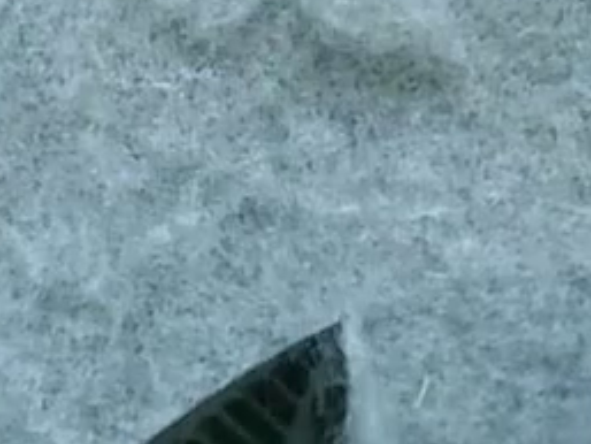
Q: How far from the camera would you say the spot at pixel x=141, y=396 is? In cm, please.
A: 13.8 cm or so.
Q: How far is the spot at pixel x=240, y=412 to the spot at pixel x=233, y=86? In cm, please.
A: Just about 4.5 cm.
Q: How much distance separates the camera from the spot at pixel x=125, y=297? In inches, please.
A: I'd estimate 5.5 in.
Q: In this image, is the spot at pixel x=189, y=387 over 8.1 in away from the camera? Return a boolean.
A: False
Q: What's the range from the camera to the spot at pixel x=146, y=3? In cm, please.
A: Approximately 14.0 cm.
